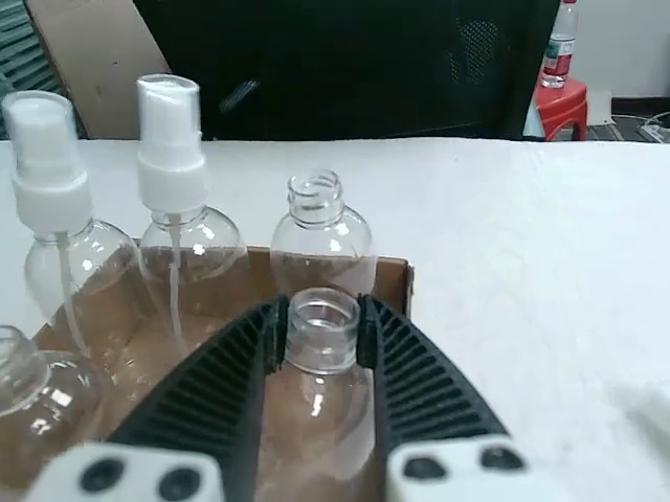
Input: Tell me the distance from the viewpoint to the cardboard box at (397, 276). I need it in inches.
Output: 9.6 inches
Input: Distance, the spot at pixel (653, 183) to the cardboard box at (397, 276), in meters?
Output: 0.252 meters
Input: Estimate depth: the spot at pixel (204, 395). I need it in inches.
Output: 3.7 inches
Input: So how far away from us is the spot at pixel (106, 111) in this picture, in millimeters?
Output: 1094 millimeters
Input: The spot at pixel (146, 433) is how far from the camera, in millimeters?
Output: 84 millimeters
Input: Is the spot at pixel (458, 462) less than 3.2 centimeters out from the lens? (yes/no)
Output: no
